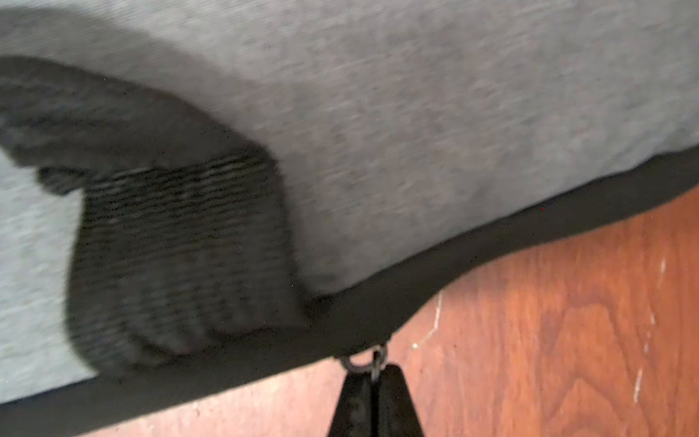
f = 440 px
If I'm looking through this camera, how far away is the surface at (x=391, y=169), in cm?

~9.1 centimeters

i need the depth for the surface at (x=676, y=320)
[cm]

~13.4 centimeters

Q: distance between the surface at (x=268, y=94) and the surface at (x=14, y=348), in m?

~0.073 meters

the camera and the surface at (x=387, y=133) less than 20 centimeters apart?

yes

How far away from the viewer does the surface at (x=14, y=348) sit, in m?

~0.103 meters

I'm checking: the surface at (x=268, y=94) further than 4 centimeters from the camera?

yes

